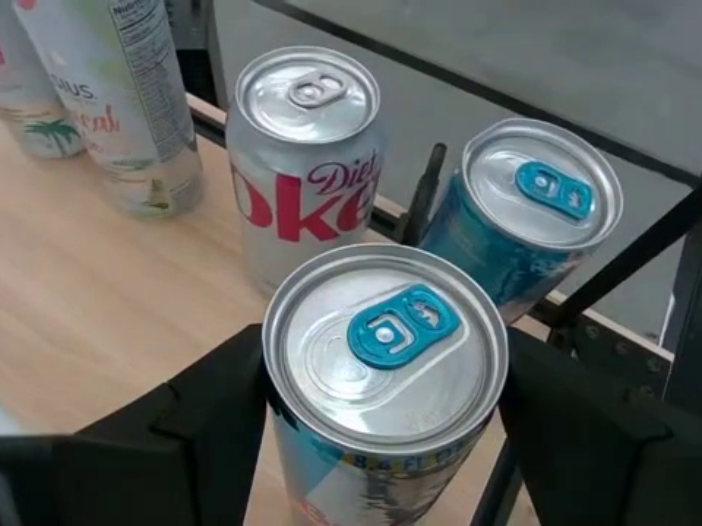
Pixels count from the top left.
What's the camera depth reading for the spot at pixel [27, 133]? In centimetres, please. 28
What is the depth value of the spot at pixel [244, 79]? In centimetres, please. 19
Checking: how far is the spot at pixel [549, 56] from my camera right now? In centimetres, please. 196
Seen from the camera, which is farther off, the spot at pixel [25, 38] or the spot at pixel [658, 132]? spot at pixel [658, 132]
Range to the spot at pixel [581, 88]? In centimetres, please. 187
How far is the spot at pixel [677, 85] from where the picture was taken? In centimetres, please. 194
